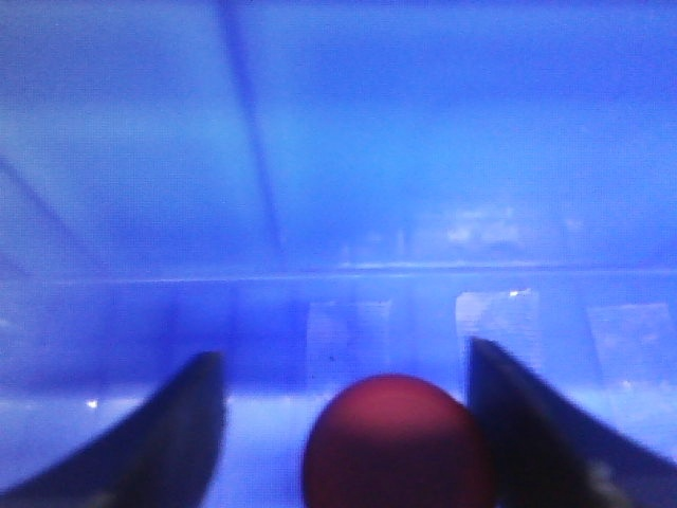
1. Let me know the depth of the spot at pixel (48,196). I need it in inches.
around 6.0 inches
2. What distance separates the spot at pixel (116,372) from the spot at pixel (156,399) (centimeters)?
around 10.8 centimeters
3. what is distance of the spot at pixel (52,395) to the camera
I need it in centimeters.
around 18.1 centimeters
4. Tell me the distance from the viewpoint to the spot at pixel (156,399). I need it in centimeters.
around 9.1 centimeters
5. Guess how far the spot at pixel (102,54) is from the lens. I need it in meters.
around 0.107 meters
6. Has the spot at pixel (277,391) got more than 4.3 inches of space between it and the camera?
yes
